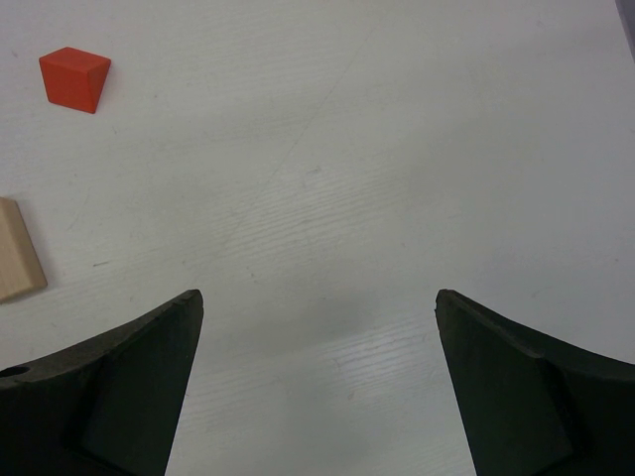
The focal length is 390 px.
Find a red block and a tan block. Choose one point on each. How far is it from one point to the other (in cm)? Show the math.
Red block: at (73, 73), depth: about 23.0 cm
Tan block: at (21, 270), depth: about 22.4 cm
Gap across the image: about 12.0 cm
Depth gap = 23.0 - 22.4 = 0.6 cm
Total distance = sqrt(gap across the image^2 + depth gap^2) = sqrt(12.0^2 + 0.6^2) = 12.0 cm
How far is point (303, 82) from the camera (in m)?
0.26
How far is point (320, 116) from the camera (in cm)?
25.4
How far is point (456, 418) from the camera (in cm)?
24.7
